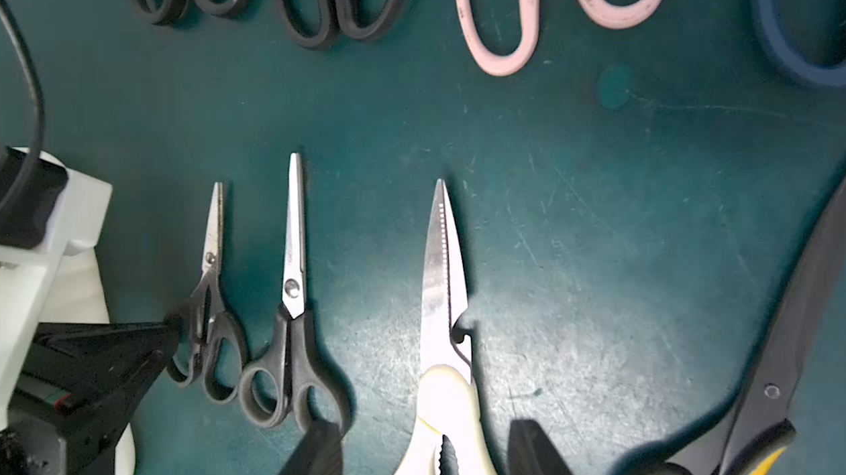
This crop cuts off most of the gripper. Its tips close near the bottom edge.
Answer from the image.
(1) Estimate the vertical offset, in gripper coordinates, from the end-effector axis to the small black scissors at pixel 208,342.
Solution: 9 centimeters down
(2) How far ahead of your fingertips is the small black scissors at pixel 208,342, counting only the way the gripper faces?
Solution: 13 centimeters
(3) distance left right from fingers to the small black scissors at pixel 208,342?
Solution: 11 centimeters to the left
